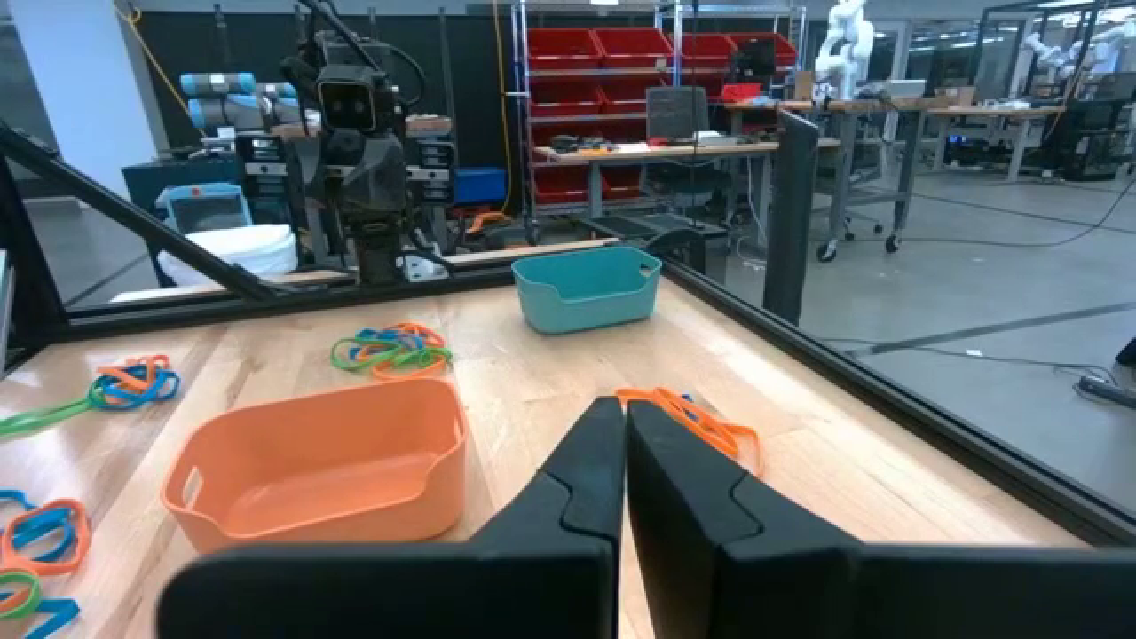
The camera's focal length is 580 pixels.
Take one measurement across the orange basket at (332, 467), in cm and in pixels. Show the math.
Real size ≈ 15.5 cm
Opposite edges: (171, 472), (464, 456)
Size in the image = √((464 - 171)² + (472 - 456)²) = 293 px
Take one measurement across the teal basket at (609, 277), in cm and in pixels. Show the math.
Real size ≈ 14.6 cm
Opposite edges: (521, 299), (658, 279)
Size in the image = √((658 - 521)² + (299 - 279)²) = 138 px
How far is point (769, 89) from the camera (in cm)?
372.0
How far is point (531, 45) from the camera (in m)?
3.658
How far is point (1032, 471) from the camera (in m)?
0.348
